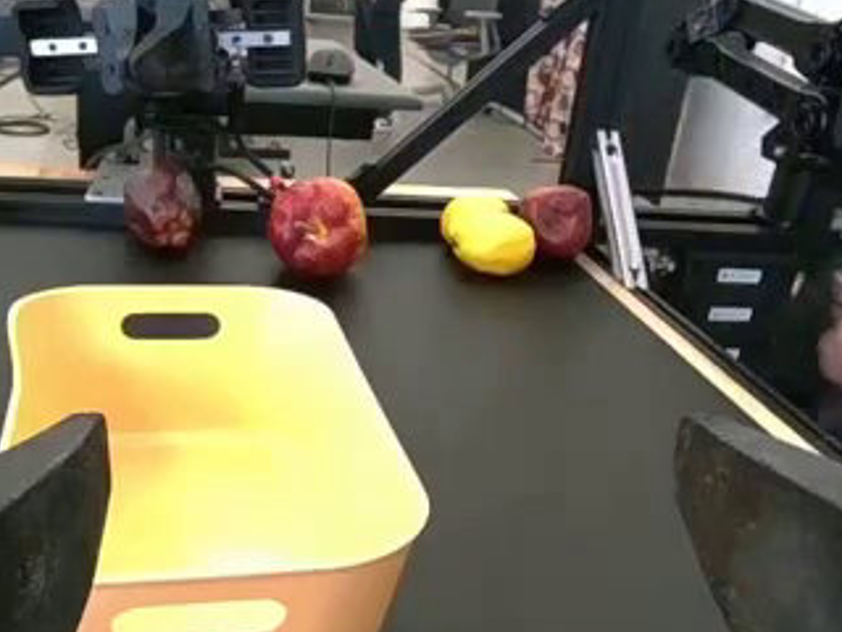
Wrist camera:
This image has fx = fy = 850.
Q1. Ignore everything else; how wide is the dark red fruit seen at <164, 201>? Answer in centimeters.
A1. 5.9

